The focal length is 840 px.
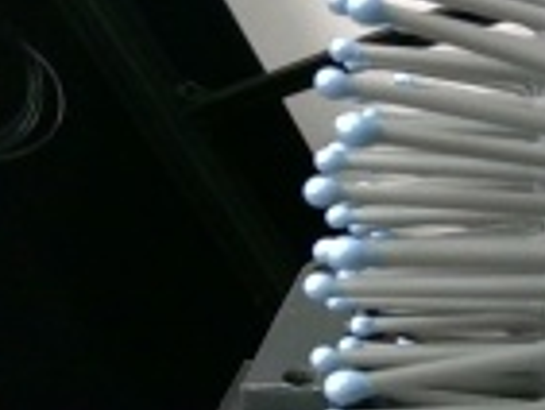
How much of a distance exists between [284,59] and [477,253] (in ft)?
5.197

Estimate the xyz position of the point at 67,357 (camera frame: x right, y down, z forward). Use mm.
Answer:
(-315, 247, 1441)

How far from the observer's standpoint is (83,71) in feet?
4.918

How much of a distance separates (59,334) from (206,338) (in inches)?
10.36

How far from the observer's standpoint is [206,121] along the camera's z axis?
57.97 inches

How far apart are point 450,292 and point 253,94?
50.45 inches

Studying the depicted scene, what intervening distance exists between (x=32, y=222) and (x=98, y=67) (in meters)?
0.268

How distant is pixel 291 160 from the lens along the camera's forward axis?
156.8 cm

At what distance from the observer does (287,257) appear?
5.150 feet

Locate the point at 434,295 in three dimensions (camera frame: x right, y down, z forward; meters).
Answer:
(0.016, 0.009, 0.080)

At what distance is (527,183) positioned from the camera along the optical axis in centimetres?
8.2

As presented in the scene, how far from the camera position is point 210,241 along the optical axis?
1600mm

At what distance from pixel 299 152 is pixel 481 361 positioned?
4.904ft

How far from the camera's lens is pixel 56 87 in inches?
58.05

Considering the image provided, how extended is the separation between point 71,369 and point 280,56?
66.6 centimetres

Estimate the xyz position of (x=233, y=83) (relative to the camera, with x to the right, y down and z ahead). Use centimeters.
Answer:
(-5.8, -21.1, 154.0)

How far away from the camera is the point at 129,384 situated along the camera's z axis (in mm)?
1496

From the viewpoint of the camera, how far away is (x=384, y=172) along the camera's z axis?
0.284 ft
